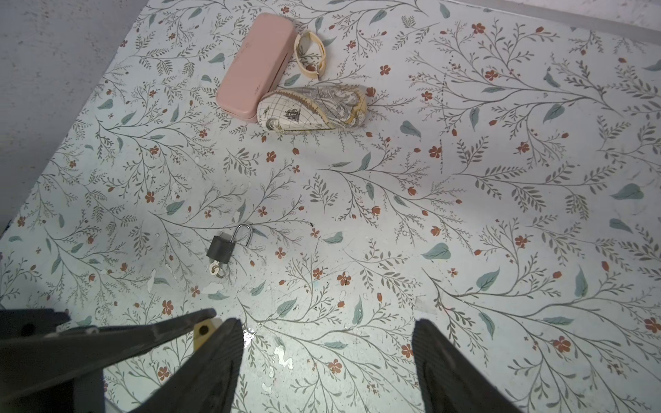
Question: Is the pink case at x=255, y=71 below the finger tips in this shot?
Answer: No

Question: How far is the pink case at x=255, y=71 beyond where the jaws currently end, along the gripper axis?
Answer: About 33.5 cm

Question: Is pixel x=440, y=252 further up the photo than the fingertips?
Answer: Yes

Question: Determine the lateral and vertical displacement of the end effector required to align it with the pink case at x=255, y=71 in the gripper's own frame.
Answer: 10.5 cm to the left, then 9.5 cm up

